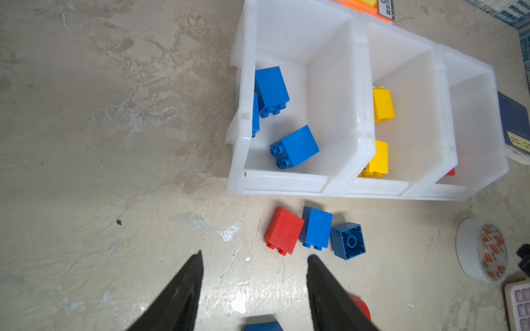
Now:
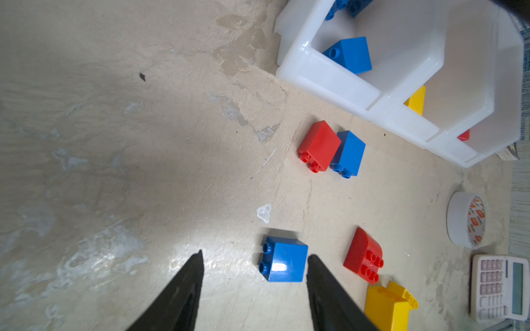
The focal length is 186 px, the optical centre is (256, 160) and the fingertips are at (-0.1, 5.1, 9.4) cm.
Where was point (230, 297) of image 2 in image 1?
out of view
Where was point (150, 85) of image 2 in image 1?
[126, 227]
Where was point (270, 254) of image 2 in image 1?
out of view
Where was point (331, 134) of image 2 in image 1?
[292, 218]
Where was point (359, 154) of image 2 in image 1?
[327, 225]
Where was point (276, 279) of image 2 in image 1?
out of view
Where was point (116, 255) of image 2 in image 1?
out of view
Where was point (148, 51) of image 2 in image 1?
[122, 200]
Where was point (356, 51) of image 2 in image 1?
[299, 142]
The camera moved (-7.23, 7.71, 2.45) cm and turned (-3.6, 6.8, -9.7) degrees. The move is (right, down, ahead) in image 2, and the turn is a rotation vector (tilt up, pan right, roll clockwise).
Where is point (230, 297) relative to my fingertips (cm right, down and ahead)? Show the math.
Match in image 1: out of view, so can't triangulate
Depth ≈ 16.1 cm
Right of the camera ≈ -2.2 cm
Down from the camera ≈ 11.1 cm
Offset = (right, down, depth) - fingertips = (-2.2, 11.1, 16.1) - (-0.1, 5.1, 9.4) = (-2.1, 6.0, 6.7) cm
If I closed now, would that point be between the fingertips? no
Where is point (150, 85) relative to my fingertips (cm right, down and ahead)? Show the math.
Match in image 1: (126, 227)
Lens distortion: small, but non-square pixels can throw off triangulation
Depth ≈ 13.8 cm
Right of the camera ≈ -7.8 cm
Down from the camera ≈ -5.2 cm
Offset = (right, down, depth) - fingertips = (-7.8, -5.2, 13.8) - (-0.1, 5.1, 9.4) = (-7.7, -10.3, 4.4) cm
If I closed now, would that point be between the fingertips? no
